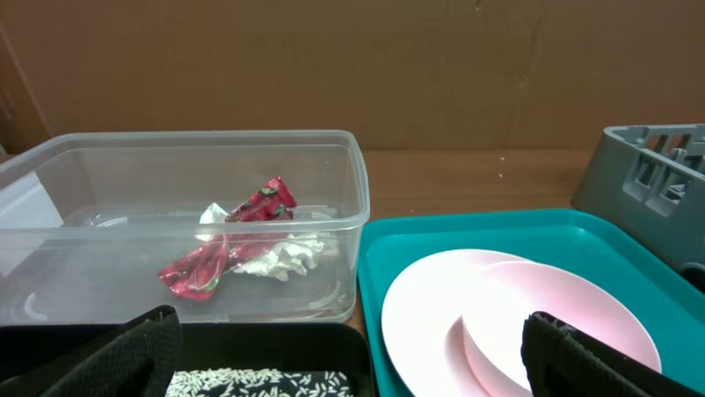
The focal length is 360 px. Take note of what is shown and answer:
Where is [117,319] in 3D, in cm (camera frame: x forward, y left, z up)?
(28.1, 18.7, -9.5)

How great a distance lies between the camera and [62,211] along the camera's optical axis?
1.204 feet

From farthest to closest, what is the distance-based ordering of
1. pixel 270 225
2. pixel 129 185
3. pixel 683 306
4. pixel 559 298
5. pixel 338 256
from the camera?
pixel 129 185 > pixel 683 306 > pixel 559 298 > pixel 338 256 > pixel 270 225

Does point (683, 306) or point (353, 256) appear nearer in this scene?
point (353, 256)

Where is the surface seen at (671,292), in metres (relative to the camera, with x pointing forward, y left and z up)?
(0.330, -0.296, -0.087)

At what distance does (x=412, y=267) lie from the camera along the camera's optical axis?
32.5 cm

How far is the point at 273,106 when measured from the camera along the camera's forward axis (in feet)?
1.917

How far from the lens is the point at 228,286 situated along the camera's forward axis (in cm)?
28.2

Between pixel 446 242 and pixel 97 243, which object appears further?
pixel 446 242

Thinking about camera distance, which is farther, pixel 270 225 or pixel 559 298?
pixel 559 298

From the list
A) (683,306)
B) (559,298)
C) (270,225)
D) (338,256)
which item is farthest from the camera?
(683,306)

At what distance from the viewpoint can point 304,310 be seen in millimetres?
294

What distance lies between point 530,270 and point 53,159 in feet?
1.518

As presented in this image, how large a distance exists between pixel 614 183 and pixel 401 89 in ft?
1.050

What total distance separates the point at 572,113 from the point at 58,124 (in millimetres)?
875

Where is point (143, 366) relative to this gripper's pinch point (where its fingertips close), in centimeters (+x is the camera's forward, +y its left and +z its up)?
(-1.6, 4.6, -0.4)

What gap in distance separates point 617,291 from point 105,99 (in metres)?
0.742

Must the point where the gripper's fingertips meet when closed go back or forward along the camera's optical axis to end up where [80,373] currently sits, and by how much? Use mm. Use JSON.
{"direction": "back", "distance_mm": 34}

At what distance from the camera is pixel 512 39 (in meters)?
0.543

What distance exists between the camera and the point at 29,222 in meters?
0.326

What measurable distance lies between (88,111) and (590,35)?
81.5 centimetres

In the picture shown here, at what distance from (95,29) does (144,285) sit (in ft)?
1.517

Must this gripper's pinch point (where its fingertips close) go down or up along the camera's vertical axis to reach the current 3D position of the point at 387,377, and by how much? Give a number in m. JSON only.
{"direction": "down", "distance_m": 0.092}

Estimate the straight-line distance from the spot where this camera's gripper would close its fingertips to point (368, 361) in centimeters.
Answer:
15.8

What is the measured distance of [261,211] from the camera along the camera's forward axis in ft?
1.033

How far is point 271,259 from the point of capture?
268 millimetres

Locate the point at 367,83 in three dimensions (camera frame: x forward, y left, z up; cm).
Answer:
(56.8, -2.2, 18.4)
